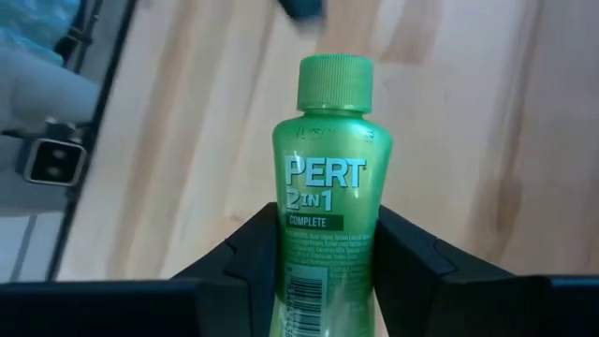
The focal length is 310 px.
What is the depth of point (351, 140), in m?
0.077
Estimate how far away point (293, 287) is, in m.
0.083
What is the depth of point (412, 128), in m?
0.201
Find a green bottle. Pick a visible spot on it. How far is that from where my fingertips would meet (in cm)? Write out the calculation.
Where the fingertips would meet: pixel (327, 221), depth ~ 10.9 cm
Green bottle: pixel (333, 146), depth ~ 7.8 cm
Forward = object depth - fingertip depth = 7.8 - 10.9 = -3.1 cm
Right of the fingertips ~ -0.2 cm
Down from the fingertips ~ -2.4 cm
Distance = sqrt(forward**2 + right**2 + down**2) = sqrt((-3.1)**2 + (-0.2)**2 + (-2.4)**2) = 3.9 cm
